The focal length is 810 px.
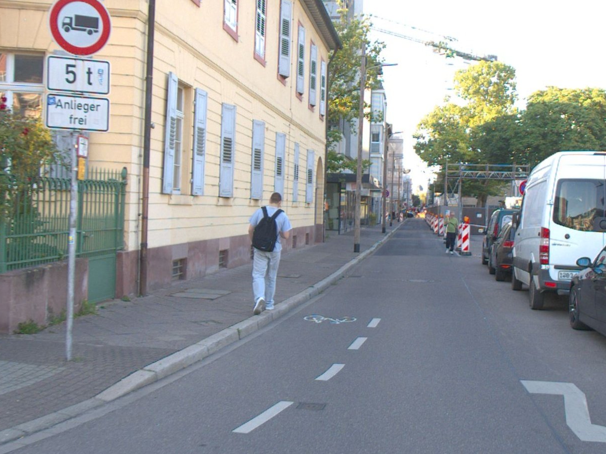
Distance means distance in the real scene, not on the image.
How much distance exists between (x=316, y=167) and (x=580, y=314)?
2401 centimetres

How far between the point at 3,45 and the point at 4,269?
469 centimetres

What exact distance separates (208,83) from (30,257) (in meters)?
8.11

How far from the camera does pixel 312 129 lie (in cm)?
3278

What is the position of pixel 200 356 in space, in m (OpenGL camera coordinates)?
(-1.08, -1.30, -8.59)

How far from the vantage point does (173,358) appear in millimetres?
7913

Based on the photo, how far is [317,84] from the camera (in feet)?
113

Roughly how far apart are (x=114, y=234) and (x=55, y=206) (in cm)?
100

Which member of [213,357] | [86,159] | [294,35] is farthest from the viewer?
[294,35]

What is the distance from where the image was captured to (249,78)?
2092 centimetres

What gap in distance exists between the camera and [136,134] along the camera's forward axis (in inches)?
508

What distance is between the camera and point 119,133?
41.7ft

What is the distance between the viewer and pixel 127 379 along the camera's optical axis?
7.09m

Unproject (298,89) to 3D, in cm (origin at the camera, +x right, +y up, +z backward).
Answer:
(-17, 474, -2897)

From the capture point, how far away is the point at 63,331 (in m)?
9.23

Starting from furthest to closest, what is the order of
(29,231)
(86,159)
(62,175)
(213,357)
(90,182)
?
1. (86,159)
2. (90,182)
3. (62,175)
4. (29,231)
5. (213,357)

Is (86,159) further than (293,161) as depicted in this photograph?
No

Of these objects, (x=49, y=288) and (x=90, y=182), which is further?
(x=90, y=182)

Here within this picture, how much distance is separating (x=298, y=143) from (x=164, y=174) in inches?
618

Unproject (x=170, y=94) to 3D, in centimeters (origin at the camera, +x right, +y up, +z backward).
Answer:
(-232, 222, -1413)

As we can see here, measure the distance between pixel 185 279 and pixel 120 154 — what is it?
362cm

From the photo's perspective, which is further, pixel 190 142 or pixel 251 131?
pixel 251 131

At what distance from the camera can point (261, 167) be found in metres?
22.1
